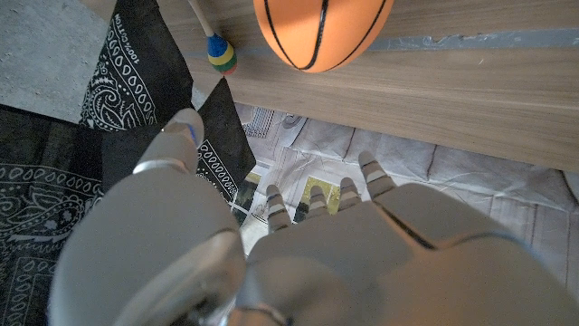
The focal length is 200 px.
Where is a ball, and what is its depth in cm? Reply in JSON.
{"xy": [338, 26], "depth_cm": 15.6}
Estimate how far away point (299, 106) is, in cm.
57.3
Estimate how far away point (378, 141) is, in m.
0.50
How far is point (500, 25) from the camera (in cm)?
18.9
